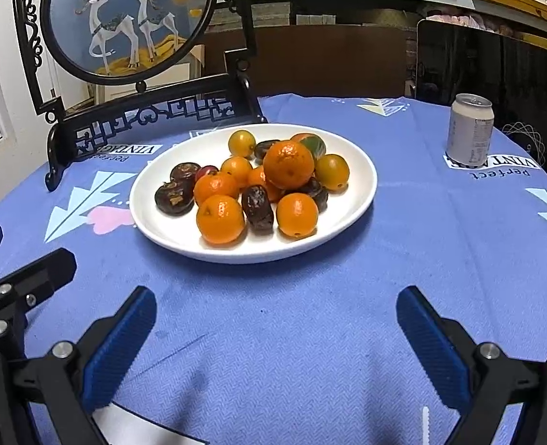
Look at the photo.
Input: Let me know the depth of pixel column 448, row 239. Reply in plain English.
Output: The distance from the camera to pixel column 448, row 239 is 24.2 cm.
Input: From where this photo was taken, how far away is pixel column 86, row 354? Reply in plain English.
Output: Measured from the camera, pixel column 86, row 354 is 6.6 cm away.
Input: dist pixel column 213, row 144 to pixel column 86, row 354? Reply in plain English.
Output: The distance of pixel column 213, row 144 from pixel column 86, row 354 is about 35.3 cm.
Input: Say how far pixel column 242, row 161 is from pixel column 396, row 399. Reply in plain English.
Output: distance from pixel column 242, row 161 to pixel column 396, row 399 is roughly 25.7 cm
